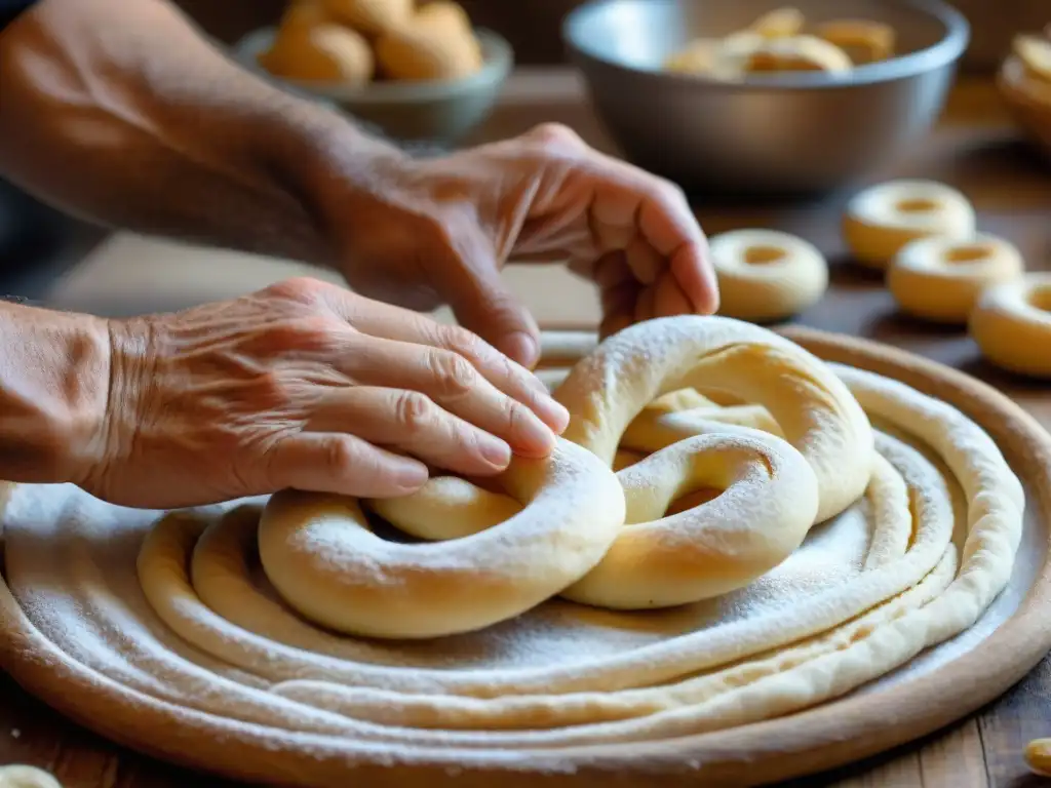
bigger of the twisted dough knot and the golden baked ring @ (950, 274): The twisted dough knot.
the twisted dough knot depth value: 73.1 cm.
lens-to-golden baked ring @ (950, 274) distance: 102.9 cm.
